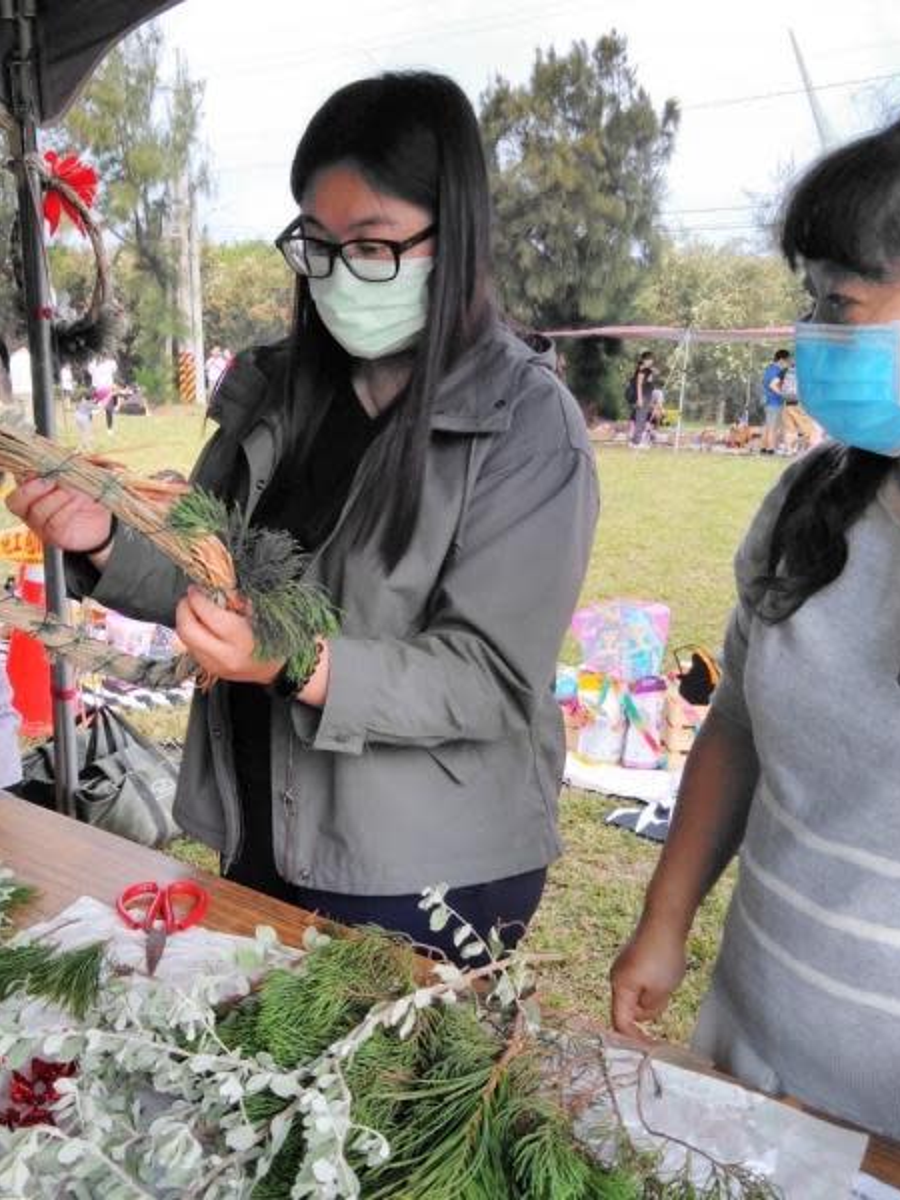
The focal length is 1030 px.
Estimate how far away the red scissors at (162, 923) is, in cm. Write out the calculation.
Edges: (211, 897), (144, 969)
Real size parallel to the image plane ≈ 12.5 cm
Size in pixels = √((211 - 144)² + (969 - 897)²) = 98 px
Depth = focal length · real size / size in pixels = 1030 · 12.5 / 98 = 131.4 cm
